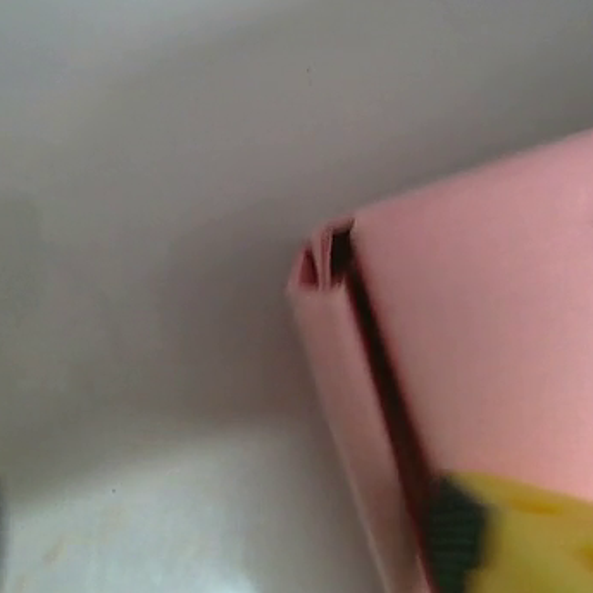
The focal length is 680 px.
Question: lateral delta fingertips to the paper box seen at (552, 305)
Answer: 6.2cm right

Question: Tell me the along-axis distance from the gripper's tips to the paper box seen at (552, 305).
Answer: 3.9cm

